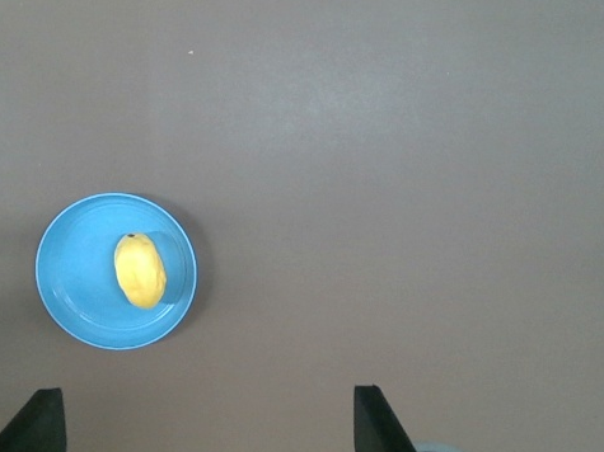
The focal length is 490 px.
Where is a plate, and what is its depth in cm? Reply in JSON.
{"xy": [79, 279], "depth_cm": 61.7}
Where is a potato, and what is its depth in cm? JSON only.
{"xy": [140, 272], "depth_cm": 55.7}
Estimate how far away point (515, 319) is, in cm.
63.2
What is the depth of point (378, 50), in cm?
58.8
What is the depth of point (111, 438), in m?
0.65
